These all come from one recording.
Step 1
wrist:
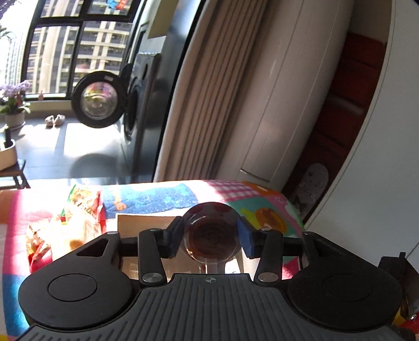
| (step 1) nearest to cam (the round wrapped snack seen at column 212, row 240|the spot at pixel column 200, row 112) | round wrapped snack seen at column 212, row 240 |
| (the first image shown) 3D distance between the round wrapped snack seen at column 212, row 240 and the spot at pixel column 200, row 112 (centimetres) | 75 |
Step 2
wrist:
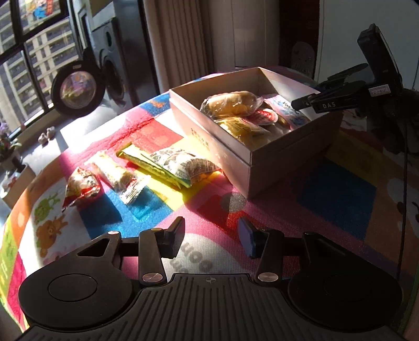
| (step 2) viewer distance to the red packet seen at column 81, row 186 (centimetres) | 23 |
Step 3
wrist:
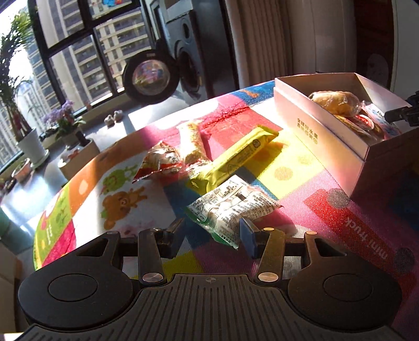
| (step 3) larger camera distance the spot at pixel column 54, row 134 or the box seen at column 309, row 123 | spot at pixel column 54, row 134 |
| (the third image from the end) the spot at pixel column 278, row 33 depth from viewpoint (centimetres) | 61 |
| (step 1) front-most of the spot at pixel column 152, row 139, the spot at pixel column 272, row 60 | spot at pixel column 272, row 60 |
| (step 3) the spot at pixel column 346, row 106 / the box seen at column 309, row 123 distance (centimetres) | 8 |
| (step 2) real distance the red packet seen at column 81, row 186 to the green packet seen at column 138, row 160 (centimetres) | 9 |
